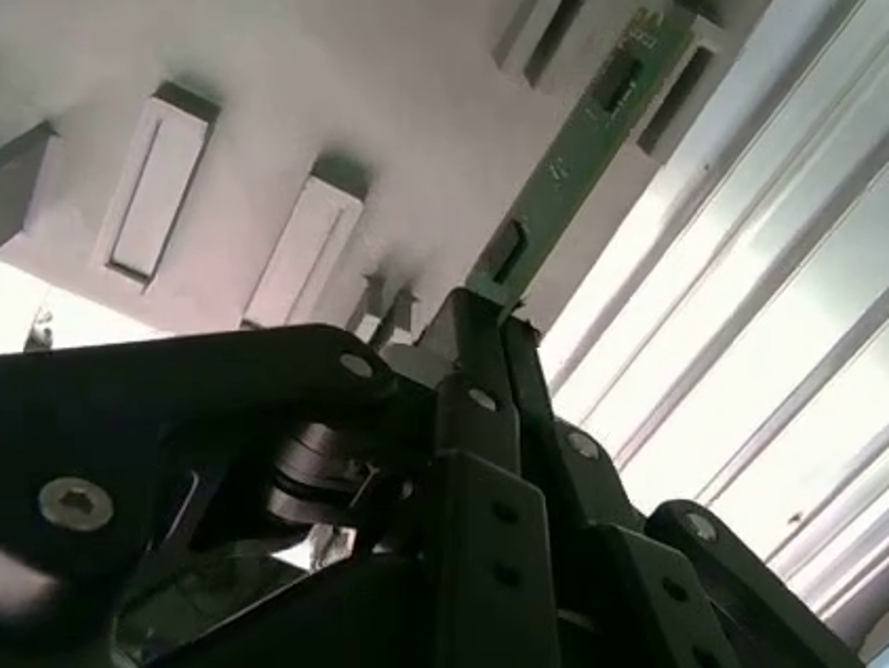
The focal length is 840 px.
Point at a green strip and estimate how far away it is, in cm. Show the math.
Position in the image: (654, 41)
Edge pixels: (487, 298), (668, 22)
Size in the image = √((668 - 487)² + (298 - 22)²) = 330 px
Physical size ≈ 6.1 cm
Depth = focal length × physical size / size in the image = 840 × 6.1 / 330 = 15.5 cm
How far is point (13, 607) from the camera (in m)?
0.07
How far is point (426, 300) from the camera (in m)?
0.27
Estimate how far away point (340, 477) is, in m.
0.11
